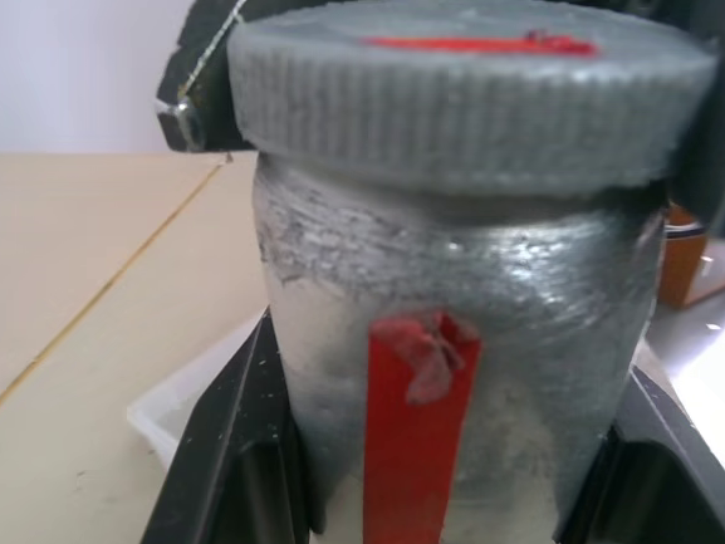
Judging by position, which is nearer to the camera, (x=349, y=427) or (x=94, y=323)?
(x=349, y=427)

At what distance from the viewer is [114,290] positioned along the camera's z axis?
392mm

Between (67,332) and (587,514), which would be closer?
(587,514)

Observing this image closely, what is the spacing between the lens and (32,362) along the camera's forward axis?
12.69 inches

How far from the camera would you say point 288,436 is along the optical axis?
0.202 feet

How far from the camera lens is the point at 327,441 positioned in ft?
0.199

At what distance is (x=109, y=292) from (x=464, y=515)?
0.393m

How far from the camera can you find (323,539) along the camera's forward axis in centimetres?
6.9

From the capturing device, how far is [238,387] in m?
0.066

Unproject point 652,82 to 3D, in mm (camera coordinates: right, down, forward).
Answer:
(29, -19, 48)

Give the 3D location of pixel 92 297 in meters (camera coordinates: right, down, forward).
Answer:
(-0.210, 0.020, 0.385)

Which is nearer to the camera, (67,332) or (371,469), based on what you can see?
(371,469)

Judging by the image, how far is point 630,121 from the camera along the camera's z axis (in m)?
0.050

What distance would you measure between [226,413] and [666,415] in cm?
5.6

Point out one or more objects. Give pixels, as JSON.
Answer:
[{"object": "jar", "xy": [455, 331]}]

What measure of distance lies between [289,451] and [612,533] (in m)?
0.043

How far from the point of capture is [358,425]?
0.057m
